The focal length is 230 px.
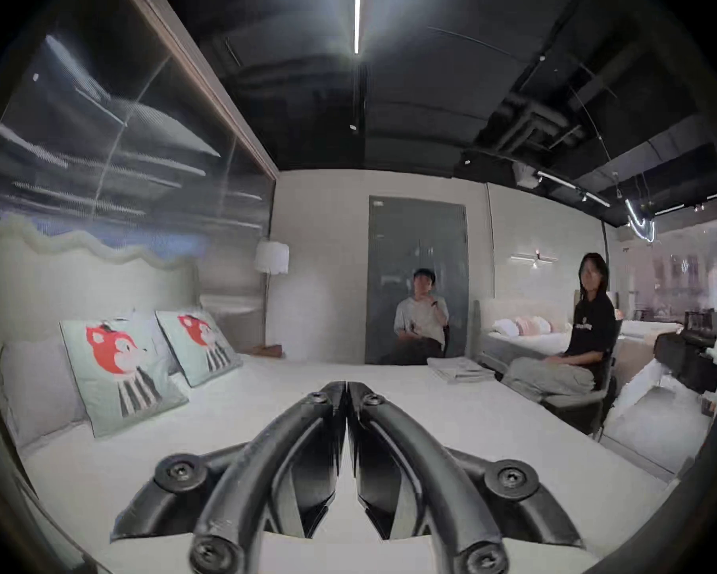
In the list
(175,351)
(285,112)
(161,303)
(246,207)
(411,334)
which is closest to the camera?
(175,351)

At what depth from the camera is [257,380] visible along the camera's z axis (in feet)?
3.19

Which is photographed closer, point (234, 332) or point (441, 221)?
point (234, 332)

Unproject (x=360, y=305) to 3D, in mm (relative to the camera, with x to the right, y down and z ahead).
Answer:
(21, 241, 2937)

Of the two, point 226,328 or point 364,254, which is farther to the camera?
point 364,254

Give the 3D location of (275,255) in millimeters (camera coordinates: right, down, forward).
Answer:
(-844, -330, 2197)

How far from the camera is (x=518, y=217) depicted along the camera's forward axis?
9.813 feet

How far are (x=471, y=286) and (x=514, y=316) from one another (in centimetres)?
76.0

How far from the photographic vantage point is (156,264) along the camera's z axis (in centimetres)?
99.4

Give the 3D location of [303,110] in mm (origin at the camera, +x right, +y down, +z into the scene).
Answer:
(-833, -2748, 2728)

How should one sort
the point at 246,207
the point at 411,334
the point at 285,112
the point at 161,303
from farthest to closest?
the point at 285,112, the point at 246,207, the point at 411,334, the point at 161,303

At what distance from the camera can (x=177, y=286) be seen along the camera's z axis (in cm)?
117.9

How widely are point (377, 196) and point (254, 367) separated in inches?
106.46

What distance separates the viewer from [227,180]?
1.81 metres

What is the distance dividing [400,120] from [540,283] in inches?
126.31

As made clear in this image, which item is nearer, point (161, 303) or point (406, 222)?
point (161, 303)

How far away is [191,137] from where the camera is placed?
3.781 feet

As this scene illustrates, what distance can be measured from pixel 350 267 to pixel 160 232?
2.25m

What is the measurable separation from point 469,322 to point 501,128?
310.8 centimetres

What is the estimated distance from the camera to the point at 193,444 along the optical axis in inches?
16.11

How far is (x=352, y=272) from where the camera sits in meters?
2.96

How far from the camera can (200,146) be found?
51.28 inches

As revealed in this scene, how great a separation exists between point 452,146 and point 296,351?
335.9cm
